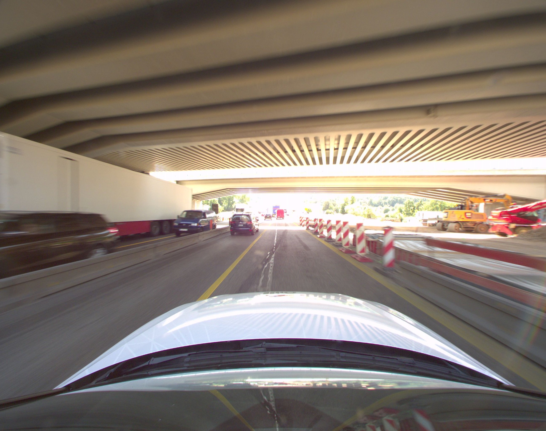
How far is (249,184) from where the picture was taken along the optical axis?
1274 inches

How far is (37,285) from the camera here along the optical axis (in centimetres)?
381

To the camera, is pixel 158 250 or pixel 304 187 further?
pixel 304 187

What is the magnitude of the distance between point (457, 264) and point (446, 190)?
103ft

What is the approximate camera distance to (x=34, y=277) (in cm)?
370

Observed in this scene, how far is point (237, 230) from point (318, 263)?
8660 mm

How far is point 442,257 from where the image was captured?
6.09m

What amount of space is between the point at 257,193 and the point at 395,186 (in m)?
24.7

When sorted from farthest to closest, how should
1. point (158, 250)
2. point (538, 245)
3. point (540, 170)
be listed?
1. point (540, 170)
2. point (538, 245)
3. point (158, 250)

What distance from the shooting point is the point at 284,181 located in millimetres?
30925

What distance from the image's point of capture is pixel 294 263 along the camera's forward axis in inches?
254

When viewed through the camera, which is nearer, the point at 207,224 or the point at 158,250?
the point at 158,250

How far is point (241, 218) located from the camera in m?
14.9

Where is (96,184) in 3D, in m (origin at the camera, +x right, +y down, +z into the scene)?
(-8.26, -1.37, 9.36)

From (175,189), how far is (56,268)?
1346 centimetres

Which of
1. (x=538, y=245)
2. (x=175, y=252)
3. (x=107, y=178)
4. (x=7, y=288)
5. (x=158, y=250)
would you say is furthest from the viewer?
(x=538, y=245)

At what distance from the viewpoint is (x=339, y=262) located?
6.50 meters

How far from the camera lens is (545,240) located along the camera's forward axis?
569 inches

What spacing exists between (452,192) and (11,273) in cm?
3932

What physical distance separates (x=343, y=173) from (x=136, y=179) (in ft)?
76.4

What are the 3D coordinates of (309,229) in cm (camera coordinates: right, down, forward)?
(323, 152, 2009)

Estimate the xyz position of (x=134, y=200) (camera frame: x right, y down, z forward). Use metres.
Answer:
(-8.25, -0.79, 11.83)

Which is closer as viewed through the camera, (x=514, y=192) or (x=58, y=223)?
(x=58, y=223)
